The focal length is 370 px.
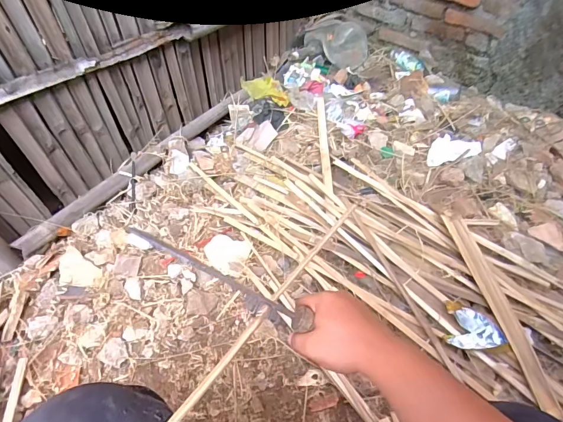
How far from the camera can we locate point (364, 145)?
1134mm

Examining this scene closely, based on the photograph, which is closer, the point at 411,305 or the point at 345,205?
the point at 411,305

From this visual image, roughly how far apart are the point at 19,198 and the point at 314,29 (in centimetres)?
117.9

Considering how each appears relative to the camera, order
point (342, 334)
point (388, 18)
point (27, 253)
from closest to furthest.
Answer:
point (342, 334), point (27, 253), point (388, 18)

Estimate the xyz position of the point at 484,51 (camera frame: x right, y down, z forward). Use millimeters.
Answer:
(709, -560, 1283)

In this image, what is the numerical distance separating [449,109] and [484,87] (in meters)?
0.209

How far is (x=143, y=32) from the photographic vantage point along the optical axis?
0.907 m

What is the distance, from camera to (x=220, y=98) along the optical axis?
124.1cm

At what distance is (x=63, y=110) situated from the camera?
0.830 metres

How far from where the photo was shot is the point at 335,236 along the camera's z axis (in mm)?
901

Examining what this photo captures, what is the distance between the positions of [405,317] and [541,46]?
1.024 m

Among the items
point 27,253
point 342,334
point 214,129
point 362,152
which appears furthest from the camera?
point 214,129

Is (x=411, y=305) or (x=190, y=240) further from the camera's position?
(x=190, y=240)

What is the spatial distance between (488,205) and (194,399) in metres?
0.949

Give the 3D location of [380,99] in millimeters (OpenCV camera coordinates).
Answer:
(353, -397, 1305)

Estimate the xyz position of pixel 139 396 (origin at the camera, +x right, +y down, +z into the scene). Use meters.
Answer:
(-0.149, 0.194, 0.383)

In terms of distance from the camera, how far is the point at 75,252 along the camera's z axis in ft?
2.742

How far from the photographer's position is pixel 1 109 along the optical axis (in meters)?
0.734

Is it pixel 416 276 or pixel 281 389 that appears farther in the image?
pixel 416 276

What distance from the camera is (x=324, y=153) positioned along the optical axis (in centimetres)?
108.7

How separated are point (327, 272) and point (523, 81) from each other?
102.3 cm

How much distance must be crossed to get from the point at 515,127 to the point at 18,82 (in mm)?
1384

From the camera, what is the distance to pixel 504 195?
3.400 feet
